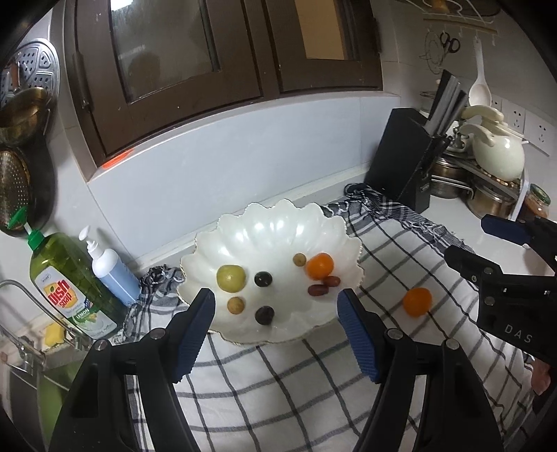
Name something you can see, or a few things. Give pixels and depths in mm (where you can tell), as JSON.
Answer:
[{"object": "dish soap bottle", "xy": [68, 288]}, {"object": "green fruit", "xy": [229, 277], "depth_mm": 317}, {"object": "white scalloped bowl", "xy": [278, 229], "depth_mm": 412}, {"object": "pump bottle", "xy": [110, 271], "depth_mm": 278}, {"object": "checked cloth", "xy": [278, 389], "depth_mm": 221}]

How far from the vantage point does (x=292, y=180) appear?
17.74 inches

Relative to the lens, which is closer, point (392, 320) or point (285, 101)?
point (392, 320)

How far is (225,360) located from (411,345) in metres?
0.269

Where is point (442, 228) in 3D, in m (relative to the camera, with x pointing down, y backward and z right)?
(-0.016, -0.360, 0.361)

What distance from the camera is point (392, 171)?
0.409 meters

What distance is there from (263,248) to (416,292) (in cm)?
28.1

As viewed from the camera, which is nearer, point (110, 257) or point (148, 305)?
point (110, 257)

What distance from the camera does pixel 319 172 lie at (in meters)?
0.469

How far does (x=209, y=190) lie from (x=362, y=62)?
0.533 metres

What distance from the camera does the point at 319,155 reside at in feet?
1.454

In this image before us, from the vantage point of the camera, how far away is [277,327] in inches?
11.01

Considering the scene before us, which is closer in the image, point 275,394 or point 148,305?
point 275,394

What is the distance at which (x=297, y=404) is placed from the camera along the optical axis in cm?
20.1

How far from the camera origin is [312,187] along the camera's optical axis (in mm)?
475

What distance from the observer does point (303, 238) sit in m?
0.394

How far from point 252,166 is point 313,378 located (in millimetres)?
366

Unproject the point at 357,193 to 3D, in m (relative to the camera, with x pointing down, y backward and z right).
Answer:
(-0.104, -0.486, 0.197)
